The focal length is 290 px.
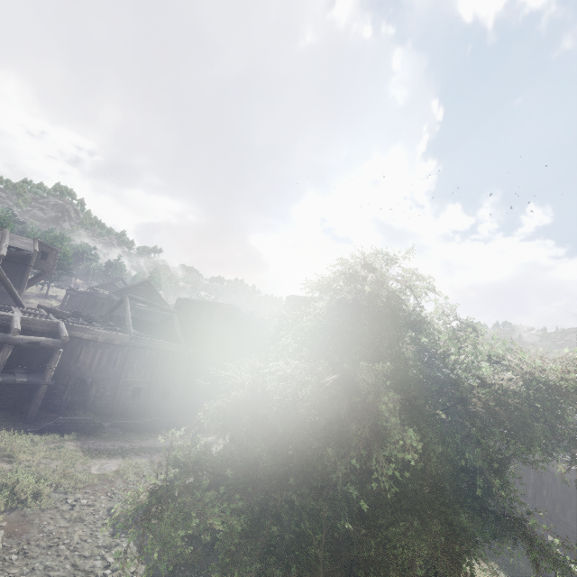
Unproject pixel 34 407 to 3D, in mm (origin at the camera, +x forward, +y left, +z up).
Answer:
(16500, 14515, -6832)

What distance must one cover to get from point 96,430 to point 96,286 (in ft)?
109

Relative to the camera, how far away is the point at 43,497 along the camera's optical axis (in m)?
10.7

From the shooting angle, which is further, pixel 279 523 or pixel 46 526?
pixel 46 526

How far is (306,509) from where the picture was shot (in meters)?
5.39

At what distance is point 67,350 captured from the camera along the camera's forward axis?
764 inches

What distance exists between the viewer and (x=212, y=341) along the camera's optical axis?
92.4 ft

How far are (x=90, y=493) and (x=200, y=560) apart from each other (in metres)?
5.52

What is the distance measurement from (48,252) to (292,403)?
3874 cm

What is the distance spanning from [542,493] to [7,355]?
110ft

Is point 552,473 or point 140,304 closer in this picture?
point 552,473

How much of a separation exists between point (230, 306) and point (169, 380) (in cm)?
888

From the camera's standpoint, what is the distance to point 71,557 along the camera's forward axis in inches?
345

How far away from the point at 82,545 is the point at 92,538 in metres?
0.40

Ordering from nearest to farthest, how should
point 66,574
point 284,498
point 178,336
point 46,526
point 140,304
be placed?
point 284,498 < point 66,574 < point 46,526 < point 178,336 < point 140,304

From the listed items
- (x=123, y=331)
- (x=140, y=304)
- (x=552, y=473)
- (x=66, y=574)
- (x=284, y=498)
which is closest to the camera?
(x=284, y=498)

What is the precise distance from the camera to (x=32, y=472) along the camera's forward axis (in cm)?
1193

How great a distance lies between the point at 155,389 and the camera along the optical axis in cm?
2372

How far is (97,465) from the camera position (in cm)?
1391

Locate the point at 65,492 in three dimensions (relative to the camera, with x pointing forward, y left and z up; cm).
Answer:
(1152, 891, -816)

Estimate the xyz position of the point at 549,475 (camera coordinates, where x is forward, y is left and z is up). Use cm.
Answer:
(1892, -1712, -1227)

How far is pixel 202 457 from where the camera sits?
589 centimetres
